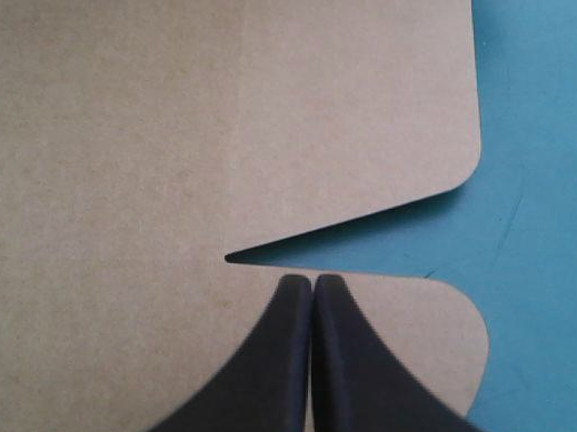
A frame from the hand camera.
Estimate how far from the lens the spot at (369, 191) is.
Options: 8.6 inches | 18.3 inches | 39.1 inches
8.6 inches
Estimate depth: the spot at (292, 204).
Options: 13.1 inches | 30.1 inches | 8.7 inches | 19.8 inches
8.7 inches
What's the range from the camera to the spot at (576, 241)?
Options: 8.4 inches | 3.3 inches | 5.3 inches
8.4 inches
Determine whether the spot at (334, 189) is positioned farther from the camera than the spot at (247, 430).
Options: Yes | No
Yes
